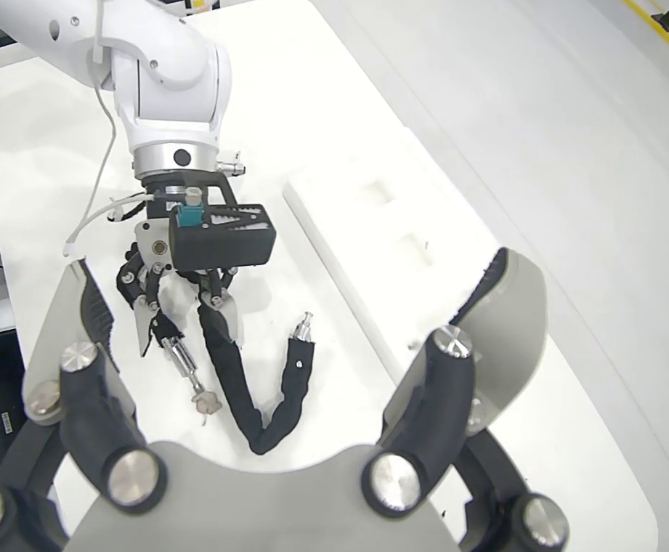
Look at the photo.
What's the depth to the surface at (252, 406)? 37.1 centimetres
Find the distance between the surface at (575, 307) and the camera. 125.0 centimetres
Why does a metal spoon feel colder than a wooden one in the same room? Metal conducts heat away from your hand faster than wood does.
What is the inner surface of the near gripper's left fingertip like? It is dark and covered in small ridges.
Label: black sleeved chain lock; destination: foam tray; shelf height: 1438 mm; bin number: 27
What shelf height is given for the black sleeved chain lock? 1438 mm
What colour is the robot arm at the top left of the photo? The robot arm is white.
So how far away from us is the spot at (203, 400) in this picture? 37.8 centimetres
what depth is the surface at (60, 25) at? 20.0 centimetres
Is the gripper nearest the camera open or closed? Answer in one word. Open
